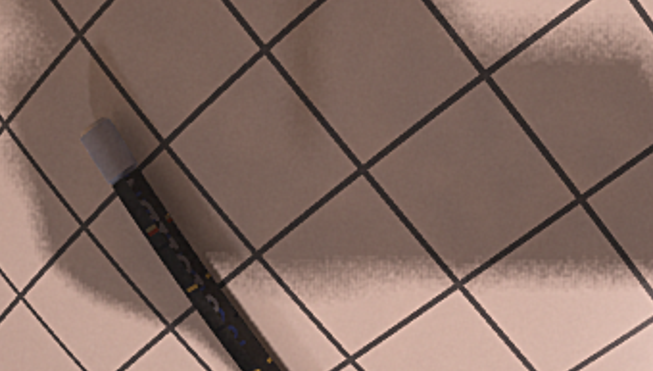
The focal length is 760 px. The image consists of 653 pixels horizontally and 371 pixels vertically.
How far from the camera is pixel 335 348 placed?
0.161 m

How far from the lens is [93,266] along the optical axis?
171 mm

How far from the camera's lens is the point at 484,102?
13.8 cm

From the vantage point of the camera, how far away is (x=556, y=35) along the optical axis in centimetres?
13.1

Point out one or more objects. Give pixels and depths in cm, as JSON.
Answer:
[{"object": "pencil", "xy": [239, 335], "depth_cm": 15.8}]

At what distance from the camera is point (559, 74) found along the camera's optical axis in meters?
0.132

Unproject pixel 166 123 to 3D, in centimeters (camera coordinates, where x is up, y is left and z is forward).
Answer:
(1.3, 3.3, 15.5)

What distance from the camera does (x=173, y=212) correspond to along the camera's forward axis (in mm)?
161

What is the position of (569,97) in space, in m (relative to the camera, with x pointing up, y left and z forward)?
(0.016, -0.044, 0.133)

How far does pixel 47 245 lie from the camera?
6.79 inches

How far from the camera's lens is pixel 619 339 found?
144 millimetres
